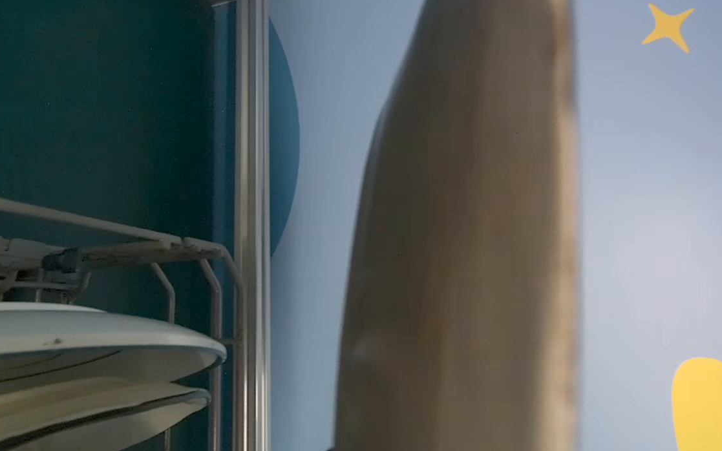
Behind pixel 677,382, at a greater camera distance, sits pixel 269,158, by 4.8 inches.
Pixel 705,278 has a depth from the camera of 16.0 inches.
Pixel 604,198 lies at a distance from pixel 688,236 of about 3.2 inches.
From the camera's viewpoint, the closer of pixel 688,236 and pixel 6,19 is pixel 6,19.
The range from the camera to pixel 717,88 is 16.8 inches.
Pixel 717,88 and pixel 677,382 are 10.8 inches apart.
